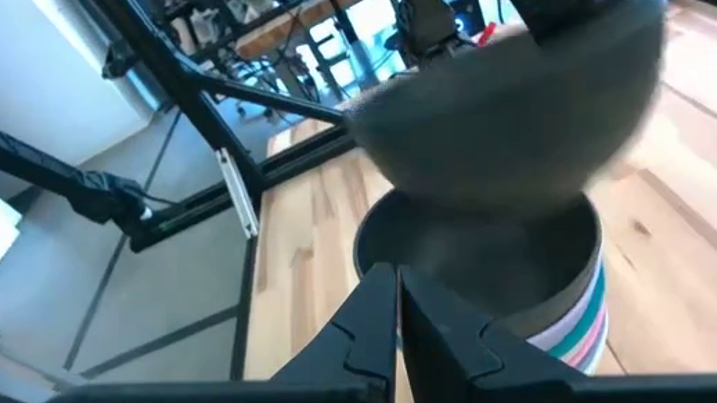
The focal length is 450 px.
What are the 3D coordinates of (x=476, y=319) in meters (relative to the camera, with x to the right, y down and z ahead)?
(0.020, 0.020, 0.076)

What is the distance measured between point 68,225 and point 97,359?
184.8cm

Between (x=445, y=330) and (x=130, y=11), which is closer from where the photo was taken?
(x=445, y=330)

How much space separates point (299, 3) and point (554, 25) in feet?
5.39

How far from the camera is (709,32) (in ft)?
1.89

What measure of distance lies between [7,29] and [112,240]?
183.0 cm

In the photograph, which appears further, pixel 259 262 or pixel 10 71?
pixel 10 71

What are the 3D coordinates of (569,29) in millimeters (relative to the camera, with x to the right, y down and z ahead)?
(117, -95, 248)

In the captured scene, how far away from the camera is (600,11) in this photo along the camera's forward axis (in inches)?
9.61

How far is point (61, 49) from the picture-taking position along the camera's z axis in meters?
3.54

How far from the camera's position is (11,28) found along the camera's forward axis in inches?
132.61

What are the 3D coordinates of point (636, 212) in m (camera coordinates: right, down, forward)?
(0.277, 0.011, 0.442)

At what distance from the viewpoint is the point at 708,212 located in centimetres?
40.8

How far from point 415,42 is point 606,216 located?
307 mm

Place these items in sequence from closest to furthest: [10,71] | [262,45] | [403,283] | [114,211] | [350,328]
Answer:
[350,328], [403,283], [114,211], [262,45], [10,71]

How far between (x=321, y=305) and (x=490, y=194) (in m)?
0.39

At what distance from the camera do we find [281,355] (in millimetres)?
517

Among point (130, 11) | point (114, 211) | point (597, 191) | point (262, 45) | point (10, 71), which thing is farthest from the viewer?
point (10, 71)

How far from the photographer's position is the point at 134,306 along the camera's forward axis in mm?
2349

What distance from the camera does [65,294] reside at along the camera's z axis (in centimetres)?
280.4

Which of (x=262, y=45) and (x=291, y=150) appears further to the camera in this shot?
(x=262, y=45)

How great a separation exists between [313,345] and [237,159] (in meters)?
0.73

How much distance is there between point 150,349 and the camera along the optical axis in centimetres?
204.8
